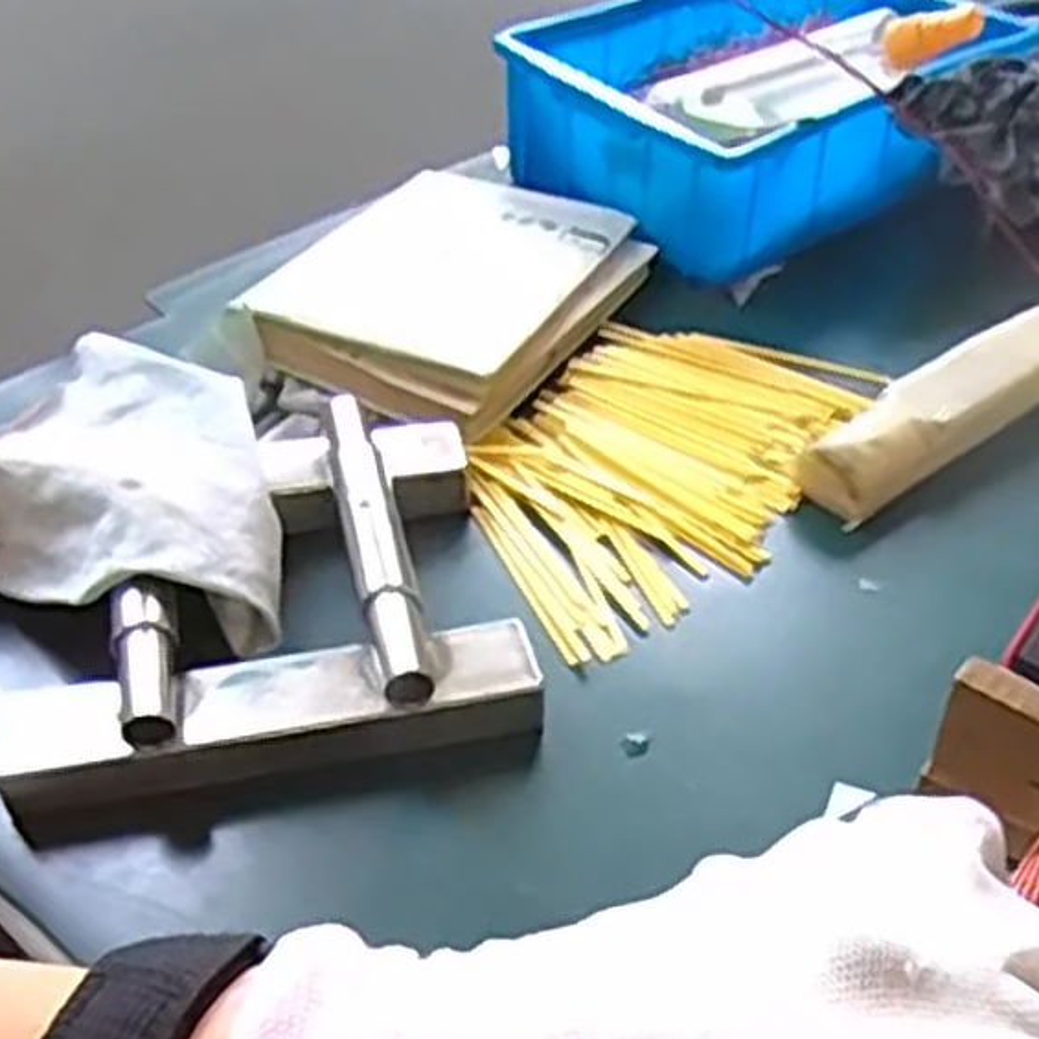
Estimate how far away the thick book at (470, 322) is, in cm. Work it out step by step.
Edge pixels: (234, 309), (653, 248)
Actual size ≈ 22.5 cm
Apparent size = √((653 − 234)² + (309 − 248)²) = 423 px
Focal length ≈ 1330 px
Depth = focal length × actual size / apparent size = 1330 × 22.5 / 423 = 70.7 cm
